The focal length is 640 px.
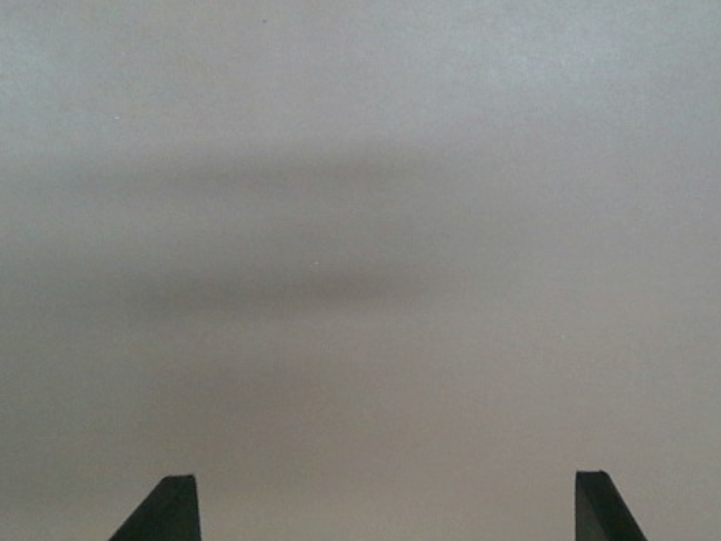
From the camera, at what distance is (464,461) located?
0.642 m

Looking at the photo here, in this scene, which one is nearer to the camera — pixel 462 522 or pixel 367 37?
pixel 367 37

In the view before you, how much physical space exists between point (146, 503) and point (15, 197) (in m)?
0.555

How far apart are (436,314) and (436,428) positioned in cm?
11.9

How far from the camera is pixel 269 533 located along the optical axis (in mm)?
686

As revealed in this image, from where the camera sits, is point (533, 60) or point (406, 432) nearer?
point (533, 60)

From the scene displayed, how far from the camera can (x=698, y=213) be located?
0.548 metres

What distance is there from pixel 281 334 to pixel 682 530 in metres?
0.461

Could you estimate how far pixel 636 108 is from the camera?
20.89 inches

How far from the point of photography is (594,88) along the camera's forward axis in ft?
1.740

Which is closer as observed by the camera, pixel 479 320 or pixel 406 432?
pixel 479 320

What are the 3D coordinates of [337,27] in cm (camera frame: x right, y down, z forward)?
(-1.9, -20.7, 54.1)

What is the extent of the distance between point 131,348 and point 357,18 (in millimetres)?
376

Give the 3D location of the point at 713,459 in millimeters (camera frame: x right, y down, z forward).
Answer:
(356, 191, 613)

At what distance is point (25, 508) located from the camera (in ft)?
2.305

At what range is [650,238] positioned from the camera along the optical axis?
1.836ft

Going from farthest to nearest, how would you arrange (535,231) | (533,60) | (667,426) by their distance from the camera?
(667,426) > (535,231) > (533,60)

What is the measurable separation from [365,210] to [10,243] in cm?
33.2

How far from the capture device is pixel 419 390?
24.62 inches

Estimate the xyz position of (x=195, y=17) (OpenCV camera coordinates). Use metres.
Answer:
(-0.139, -0.215, 0.551)

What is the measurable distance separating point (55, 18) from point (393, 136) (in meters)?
0.304

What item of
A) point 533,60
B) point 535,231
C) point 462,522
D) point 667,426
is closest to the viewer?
point 533,60

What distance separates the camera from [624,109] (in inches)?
20.96
